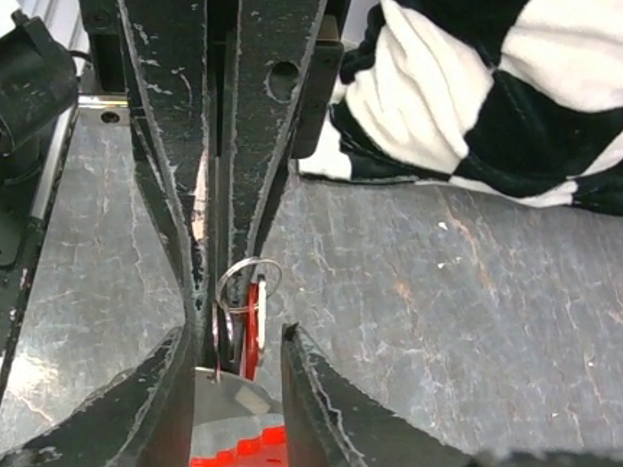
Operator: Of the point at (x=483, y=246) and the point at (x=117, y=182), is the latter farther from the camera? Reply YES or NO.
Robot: NO.
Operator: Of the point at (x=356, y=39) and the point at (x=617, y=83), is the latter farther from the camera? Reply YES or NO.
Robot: NO.
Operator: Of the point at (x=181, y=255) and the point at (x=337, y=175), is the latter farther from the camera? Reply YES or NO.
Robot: YES.
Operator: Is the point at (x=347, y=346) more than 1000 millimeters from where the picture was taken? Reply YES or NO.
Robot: NO.
